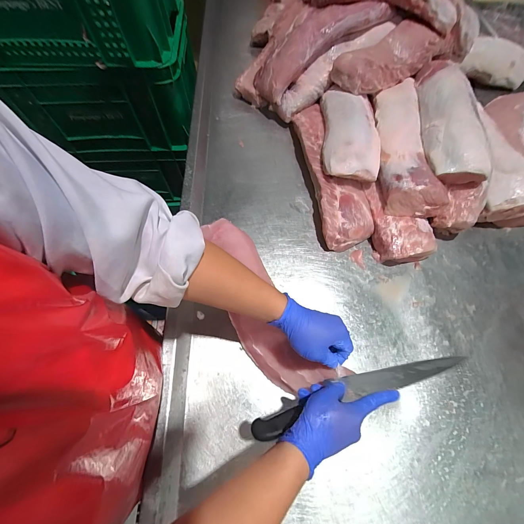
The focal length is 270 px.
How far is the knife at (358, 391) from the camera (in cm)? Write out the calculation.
Opposite edges: (256, 440), (464, 357)
True size parallel to the image plane ≈ 34.8 cm
Size in the image = √((464 - 256)² + (440 - 357)²) = 224 px
Depth = focal length × true size / size in the image = 270 × 34.8 / 224 = 41.9 cm
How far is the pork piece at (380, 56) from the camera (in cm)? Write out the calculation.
Opposite edges: (338, 86), (435, 33)
True size parallel to the image plane ≈ 30.9 cm
Size in the image = √((435 - 338)² + (86 - 33)²) = 111 px
Depth = focal length × true size / size in the image = 270 × 30.9 / 111 = 75.2 cm
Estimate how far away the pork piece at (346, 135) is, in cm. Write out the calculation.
Opposite edges: (349, 93), (351, 179)
True size parallel to the image plane ≈ 21.6 cm
Size in the image = √((351 - 349)² + (179 - 93)²) = 86 px
Depth = focal length × true size / size in the image = 270 × 21.6 / 86 = 67.8 cm
